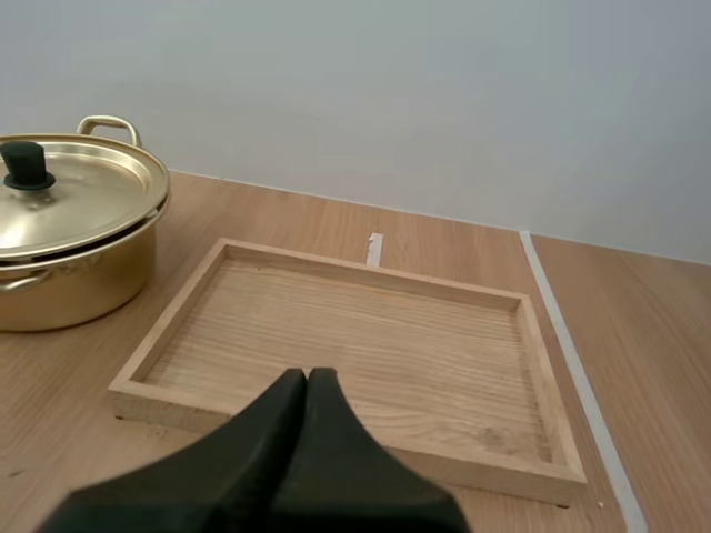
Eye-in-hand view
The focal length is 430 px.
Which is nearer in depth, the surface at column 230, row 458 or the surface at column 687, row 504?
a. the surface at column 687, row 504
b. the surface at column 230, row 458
b
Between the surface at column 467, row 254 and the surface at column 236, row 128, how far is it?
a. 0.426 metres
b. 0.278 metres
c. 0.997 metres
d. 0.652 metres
b
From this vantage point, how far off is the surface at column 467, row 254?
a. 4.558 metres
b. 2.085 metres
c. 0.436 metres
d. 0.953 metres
c
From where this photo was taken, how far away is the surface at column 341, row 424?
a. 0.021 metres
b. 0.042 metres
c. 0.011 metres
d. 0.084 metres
d
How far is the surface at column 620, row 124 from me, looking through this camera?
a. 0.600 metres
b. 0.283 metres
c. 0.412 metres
c
